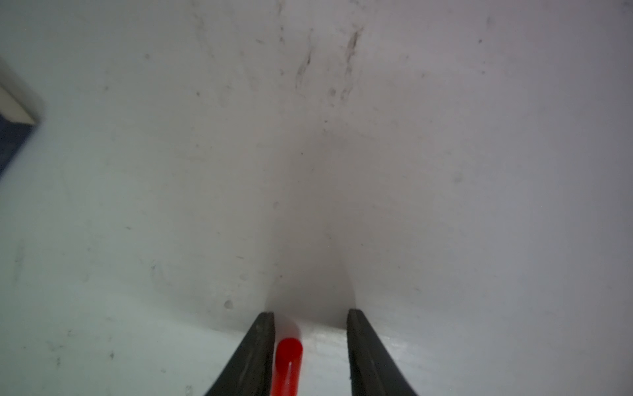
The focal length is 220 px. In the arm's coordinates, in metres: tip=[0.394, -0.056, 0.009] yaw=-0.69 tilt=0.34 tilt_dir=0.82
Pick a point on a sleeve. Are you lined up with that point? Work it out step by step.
Sleeve: pixel (288, 359)
Where the gripper would land: (313, 319)
Offset right in the picture ≈ -0.010 m
Offset up in the picture ≈ -0.015 m
Picture right, in the arm's axes = (cos(yaw), sin(yaw)) = (cos(-0.69), sin(-0.69)) = (0.771, -0.637)
Picture up, in the arm's axes = (-sin(yaw), cos(yaw)) = (0.637, 0.771)
Move = offset right × picture right + offset up × picture up = -0.010 × (0.771, -0.637) + (-0.015) × (0.637, 0.771) = (-0.017, -0.005) m
New position = tip + move = (0.394, -0.056) + (-0.017, -0.005) = (0.377, -0.061) m
Length of the move = √((-0.017)² + (-0.005)²) = 0.018 m
Lined up (within 0.02 m)? 0.018 < 0.02, so yes
